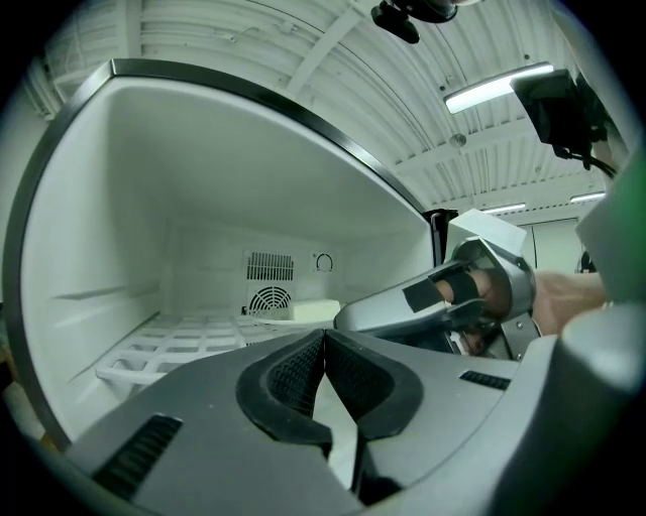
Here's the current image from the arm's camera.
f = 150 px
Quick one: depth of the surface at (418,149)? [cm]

245.0

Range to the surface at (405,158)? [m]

2.785

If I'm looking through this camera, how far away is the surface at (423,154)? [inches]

98.0

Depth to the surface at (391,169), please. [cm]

282.1

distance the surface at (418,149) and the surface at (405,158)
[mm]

368

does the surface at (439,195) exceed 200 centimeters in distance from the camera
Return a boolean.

true

